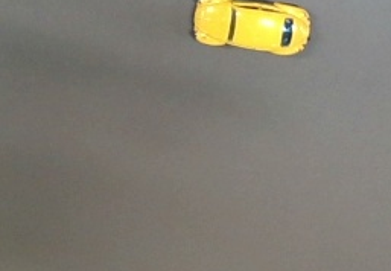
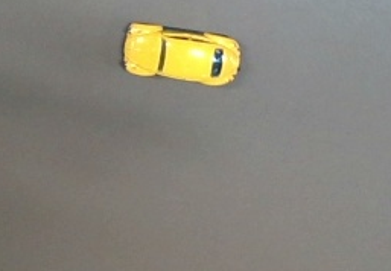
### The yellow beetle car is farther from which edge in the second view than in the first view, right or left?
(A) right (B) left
(A)

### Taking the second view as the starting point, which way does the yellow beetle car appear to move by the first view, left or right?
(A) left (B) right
(B)

